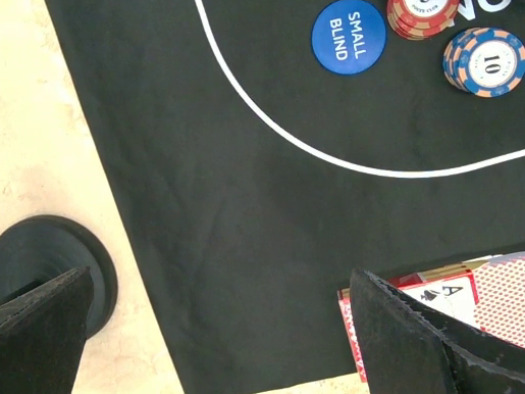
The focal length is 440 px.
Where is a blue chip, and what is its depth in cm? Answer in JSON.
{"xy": [350, 30], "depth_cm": 29.0}
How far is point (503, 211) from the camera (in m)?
0.30
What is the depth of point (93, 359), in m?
0.37
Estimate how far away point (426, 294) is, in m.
0.30
